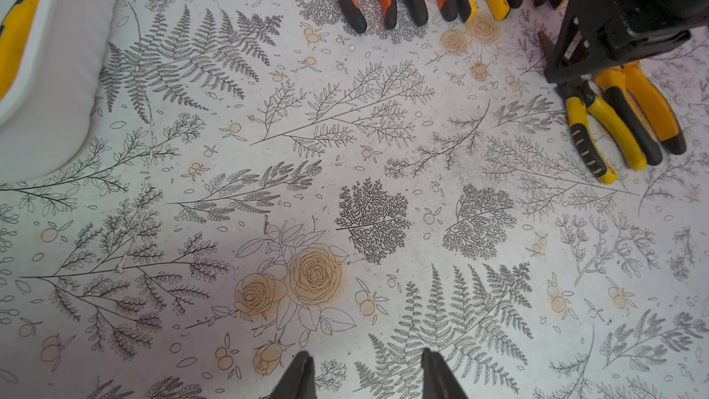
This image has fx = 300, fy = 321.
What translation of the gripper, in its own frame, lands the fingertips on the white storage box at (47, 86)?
left: 194 millimetres / up: 61 millimetres / forward: 122 millimetres

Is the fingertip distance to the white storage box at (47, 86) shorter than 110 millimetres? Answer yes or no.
no

